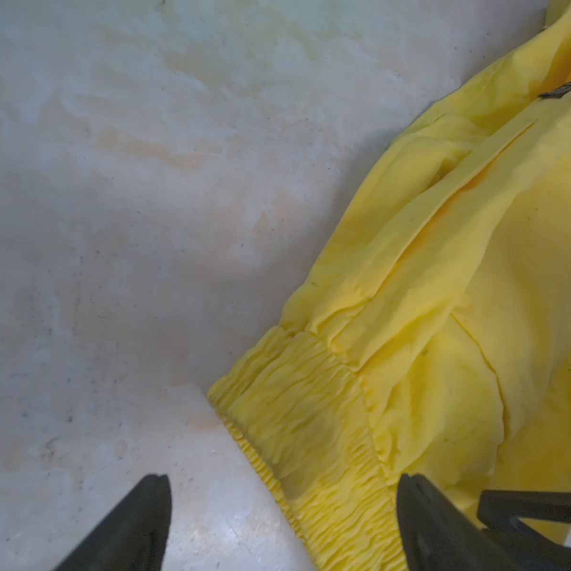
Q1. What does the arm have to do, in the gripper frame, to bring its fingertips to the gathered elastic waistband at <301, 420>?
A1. 1.4 centimetres to the right; 2.2 centimetres down; 3.9 centimetres forward

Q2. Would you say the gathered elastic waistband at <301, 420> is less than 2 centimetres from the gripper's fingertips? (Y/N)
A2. N

